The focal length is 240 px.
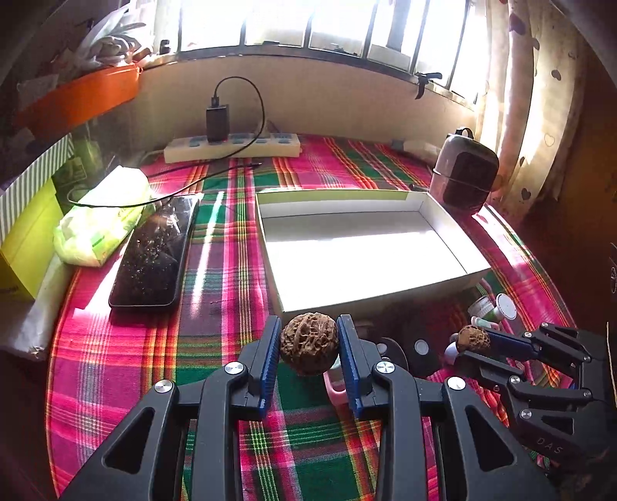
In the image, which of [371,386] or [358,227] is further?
[358,227]

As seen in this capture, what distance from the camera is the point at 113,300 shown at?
0.517ft

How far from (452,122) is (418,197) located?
18.94 inches

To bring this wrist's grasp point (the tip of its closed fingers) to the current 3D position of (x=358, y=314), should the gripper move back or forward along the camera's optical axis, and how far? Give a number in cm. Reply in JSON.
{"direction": "forward", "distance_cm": 4.6}

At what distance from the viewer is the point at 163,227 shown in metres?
0.224

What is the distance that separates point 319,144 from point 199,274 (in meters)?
0.403

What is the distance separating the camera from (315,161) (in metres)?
0.408

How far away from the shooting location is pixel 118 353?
0.451 feet

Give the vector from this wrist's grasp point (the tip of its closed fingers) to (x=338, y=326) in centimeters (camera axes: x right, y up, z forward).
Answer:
(1.5, 0.3, -1.6)

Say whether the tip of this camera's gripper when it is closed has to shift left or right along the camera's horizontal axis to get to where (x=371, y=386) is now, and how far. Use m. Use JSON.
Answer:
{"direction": "right", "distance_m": 0.023}

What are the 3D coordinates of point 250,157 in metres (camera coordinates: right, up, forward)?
(-0.104, 0.187, 0.388)

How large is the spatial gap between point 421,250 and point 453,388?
0.761 feet

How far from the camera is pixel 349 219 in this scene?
28.7 centimetres

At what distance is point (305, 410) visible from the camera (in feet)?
0.460

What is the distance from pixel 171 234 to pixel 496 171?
0.481 m

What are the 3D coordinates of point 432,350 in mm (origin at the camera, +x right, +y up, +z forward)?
(97, -69, 158)

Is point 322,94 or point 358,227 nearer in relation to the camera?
point 358,227

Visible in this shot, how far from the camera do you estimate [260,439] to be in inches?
4.78

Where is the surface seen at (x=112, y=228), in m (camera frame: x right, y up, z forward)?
(-0.215, 0.037, 0.193)

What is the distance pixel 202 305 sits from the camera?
185mm

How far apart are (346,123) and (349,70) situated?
13.9cm

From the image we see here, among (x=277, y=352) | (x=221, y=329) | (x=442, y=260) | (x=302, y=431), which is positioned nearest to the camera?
(x=277, y=352)

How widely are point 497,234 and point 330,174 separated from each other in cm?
33.9

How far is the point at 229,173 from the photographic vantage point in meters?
0.343

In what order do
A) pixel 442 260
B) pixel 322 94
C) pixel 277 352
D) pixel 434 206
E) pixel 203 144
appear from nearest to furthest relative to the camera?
pixel 277 352 < pixel 442 260 < pixel 434 206 < pixel 203 144 < pixel 322 94

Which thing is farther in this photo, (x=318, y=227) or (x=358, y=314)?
(x=318, y=227)

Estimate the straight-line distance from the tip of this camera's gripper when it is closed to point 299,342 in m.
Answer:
0.027
